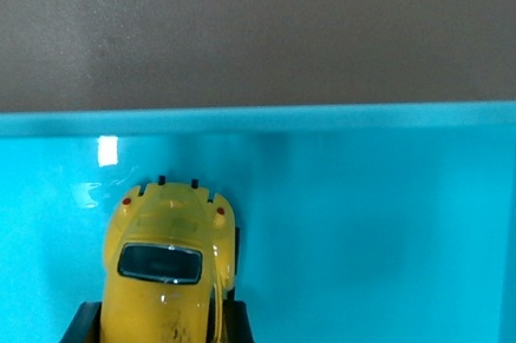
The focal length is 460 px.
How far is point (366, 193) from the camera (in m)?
0.189
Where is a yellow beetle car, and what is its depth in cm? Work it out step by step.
Position in the image: (169, 254)
Endpoints: (102, 302), (223, 307)
Size in pixels = √((223 - 102)² + (307 - 302)²) = 121 px
Real size ≈ 3.8 cm
Depth = focal length · real size / size in pixels = 460 · 3.8 / 121 = 14.4 cm
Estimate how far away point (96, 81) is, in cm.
18.2
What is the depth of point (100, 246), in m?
0.190
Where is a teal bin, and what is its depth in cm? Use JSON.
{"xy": [403, 225], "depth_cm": 19.1}
